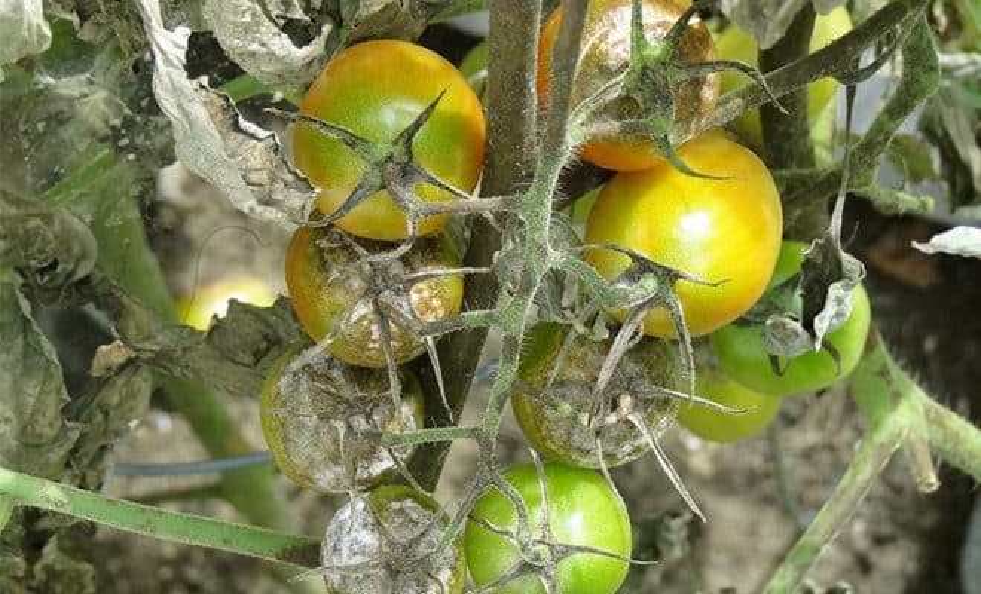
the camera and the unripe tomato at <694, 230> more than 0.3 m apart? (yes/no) Yes.
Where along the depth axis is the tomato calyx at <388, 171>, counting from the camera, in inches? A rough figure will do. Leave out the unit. 16
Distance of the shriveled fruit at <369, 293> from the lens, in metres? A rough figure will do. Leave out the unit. 0.42
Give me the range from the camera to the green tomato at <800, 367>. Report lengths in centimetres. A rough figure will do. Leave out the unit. 53
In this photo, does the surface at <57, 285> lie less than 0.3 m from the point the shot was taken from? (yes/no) No.
